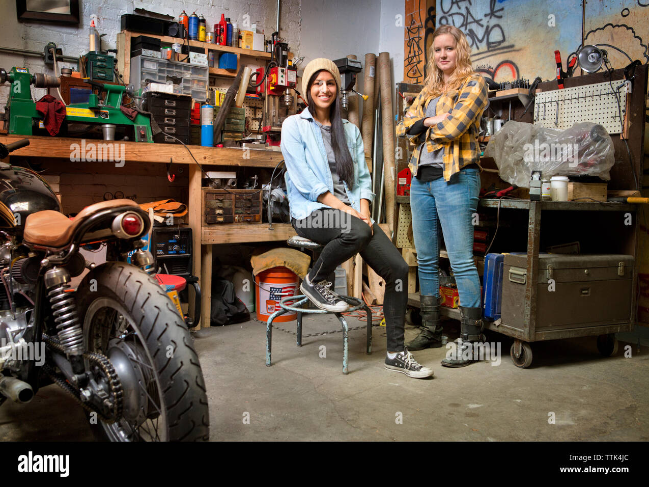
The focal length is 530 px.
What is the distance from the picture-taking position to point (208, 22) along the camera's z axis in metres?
4.28

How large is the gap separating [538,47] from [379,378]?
2.75m

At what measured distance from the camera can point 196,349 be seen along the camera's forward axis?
9.80 feet

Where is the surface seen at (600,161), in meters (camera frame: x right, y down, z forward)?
(1.47, -0.43, 2.84)

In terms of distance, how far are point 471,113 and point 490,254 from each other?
2.53 feet

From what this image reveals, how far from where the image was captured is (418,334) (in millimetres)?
3140

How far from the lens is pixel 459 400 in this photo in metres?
2.28

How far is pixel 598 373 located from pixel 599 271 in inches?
20.7

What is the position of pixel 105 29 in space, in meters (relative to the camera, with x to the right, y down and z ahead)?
(-1.58, -1.54, 3.81)

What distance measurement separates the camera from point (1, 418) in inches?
78.7

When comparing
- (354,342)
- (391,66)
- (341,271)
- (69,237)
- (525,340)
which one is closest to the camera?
(69,237)

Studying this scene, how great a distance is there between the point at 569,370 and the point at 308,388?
1.36 meters

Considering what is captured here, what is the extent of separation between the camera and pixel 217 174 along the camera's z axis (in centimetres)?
355

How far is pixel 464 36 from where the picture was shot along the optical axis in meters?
2.72

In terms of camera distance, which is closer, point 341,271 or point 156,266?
point 156,266

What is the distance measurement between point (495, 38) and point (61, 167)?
3.39 meters

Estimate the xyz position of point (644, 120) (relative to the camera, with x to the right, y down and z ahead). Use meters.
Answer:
(1.74, -0.67, 2.90)

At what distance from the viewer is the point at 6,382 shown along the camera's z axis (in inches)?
66.1

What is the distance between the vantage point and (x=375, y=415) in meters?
2.10

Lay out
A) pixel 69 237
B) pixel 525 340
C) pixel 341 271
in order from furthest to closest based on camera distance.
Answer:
pixel 341 271 → pixel 525 340 → pixel 69 237

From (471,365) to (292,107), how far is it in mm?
2747

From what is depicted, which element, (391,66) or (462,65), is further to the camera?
(391,66)

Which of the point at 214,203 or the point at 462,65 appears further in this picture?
the point at 214,203
